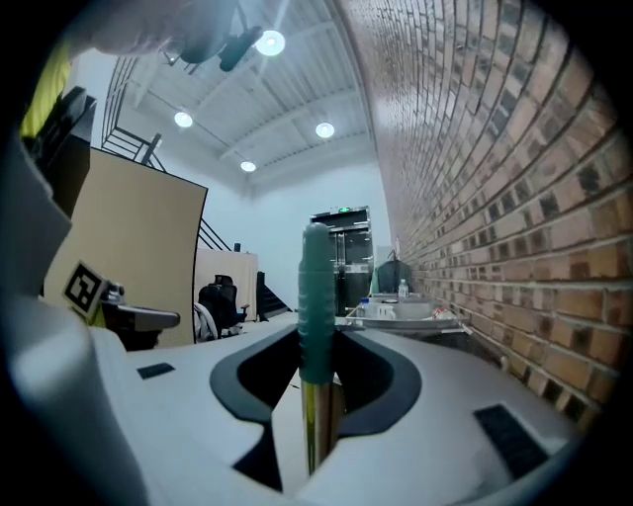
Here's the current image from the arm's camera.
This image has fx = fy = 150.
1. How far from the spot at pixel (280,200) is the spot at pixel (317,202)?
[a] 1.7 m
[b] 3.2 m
[a] 1.7 m
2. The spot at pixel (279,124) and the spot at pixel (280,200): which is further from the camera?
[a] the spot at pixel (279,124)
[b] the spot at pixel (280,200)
[b] the spot at pixel (280,200)
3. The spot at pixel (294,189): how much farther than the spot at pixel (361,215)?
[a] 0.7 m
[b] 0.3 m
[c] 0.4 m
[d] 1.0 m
[d] 1.0 m
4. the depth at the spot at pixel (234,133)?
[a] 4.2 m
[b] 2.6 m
[a] 4.2 m
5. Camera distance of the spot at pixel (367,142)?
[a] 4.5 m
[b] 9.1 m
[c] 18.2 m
[a] 4.5 m
